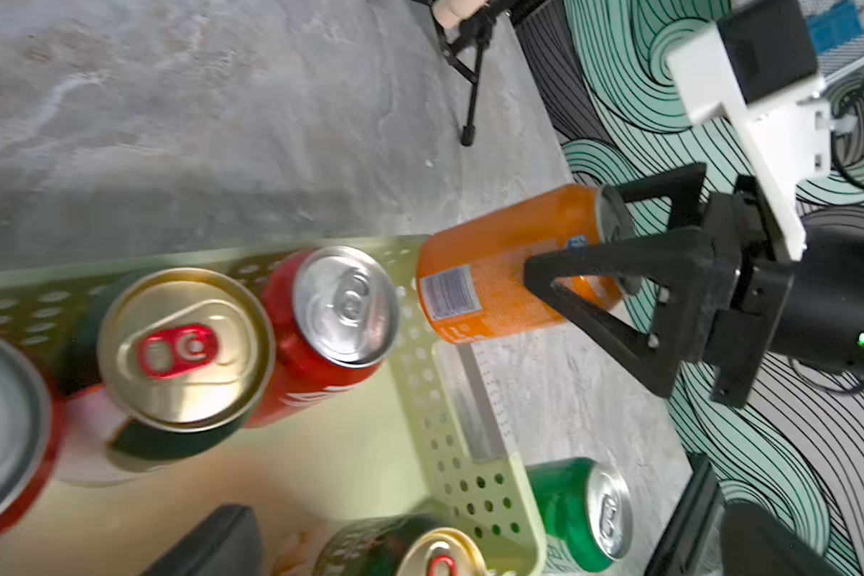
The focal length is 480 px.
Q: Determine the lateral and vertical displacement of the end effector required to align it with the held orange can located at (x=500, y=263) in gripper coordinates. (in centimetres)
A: right: 0.6 and down: 2.9
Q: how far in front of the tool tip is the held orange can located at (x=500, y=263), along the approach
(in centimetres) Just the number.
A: 15.9
